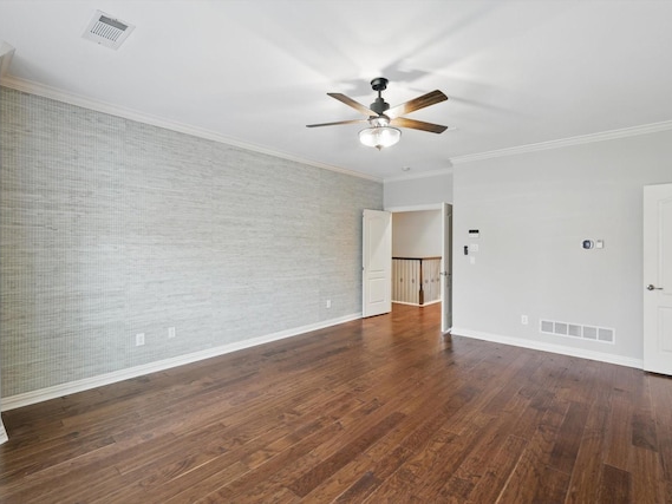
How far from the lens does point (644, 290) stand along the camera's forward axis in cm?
384

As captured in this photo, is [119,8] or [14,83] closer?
[119,8]

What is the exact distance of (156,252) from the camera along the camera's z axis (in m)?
4.08

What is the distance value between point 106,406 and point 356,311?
4300 mm

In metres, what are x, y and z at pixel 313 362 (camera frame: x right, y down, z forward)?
(-0.27, 1.39, 4.31)

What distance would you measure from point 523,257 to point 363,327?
2.85 metres

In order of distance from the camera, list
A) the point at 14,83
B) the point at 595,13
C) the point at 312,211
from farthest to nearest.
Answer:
the point at 312,211 → the point at 14,83 → the point at 595,13

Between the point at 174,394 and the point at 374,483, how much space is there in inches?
90.0

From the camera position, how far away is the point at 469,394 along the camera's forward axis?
3.31 meters

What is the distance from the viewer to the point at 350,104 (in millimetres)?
2672

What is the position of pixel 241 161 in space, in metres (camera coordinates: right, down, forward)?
(-1.32, -1.28, 4.90)

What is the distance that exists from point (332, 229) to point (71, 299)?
12.5ft

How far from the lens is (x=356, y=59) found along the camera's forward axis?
2666 millimetres

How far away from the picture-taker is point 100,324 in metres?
3.71

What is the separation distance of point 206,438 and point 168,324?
190 cm

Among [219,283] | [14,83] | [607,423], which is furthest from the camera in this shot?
[219,283]

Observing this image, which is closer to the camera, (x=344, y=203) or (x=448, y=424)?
(x=448, y=424)

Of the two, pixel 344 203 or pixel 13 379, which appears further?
pixel 344 203

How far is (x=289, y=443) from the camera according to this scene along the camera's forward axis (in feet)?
8.48

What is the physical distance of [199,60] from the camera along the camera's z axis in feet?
9.18

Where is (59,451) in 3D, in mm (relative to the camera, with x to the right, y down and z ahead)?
(-1966, 1426, 2558)

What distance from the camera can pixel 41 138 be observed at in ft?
11.1

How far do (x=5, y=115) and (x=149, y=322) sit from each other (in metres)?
2.34
